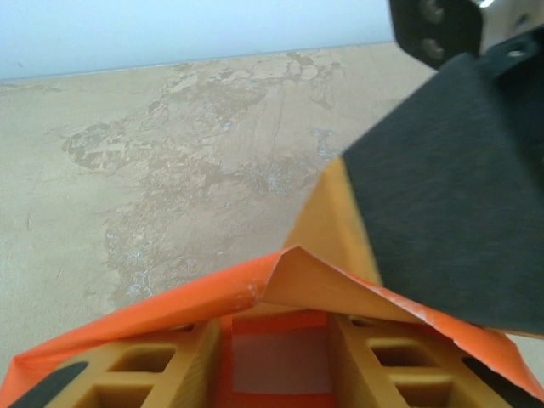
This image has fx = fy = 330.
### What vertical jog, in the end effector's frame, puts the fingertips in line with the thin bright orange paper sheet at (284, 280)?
2.9 centimetres up

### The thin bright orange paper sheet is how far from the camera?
6.7 centimetres

